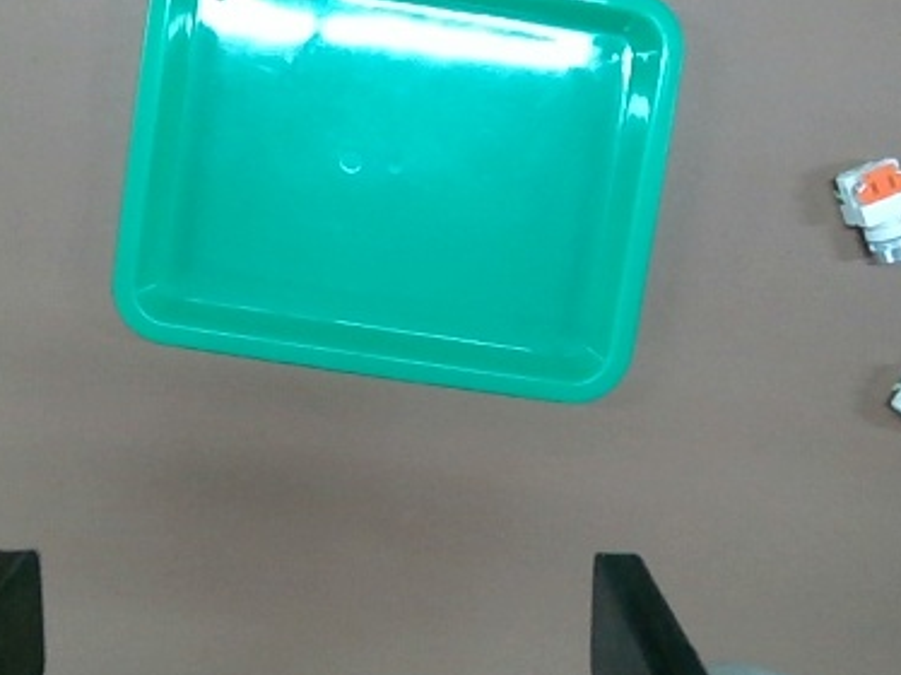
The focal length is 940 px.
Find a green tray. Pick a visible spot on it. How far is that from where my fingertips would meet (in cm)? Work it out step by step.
Where the fingertips would meet: at (319, 573), depth ≈ 16.4 cm
Green tray: at (396, 174), depth ≈ 60.8 cm
Ahead = object depth - fingertip depth = 60.8 - 16.4 = 44.4 cm
Right of the fingertips ≈ 2.2 cm
Down from the fingertips ≈ -9.2 cm
Distance = √(ahead² + right² + down²) = √(44.4² + 2.2² + (-9.2)²) = 45.4 cm
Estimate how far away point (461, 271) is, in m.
0.613
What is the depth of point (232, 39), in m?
0.599
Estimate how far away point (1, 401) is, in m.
0.619
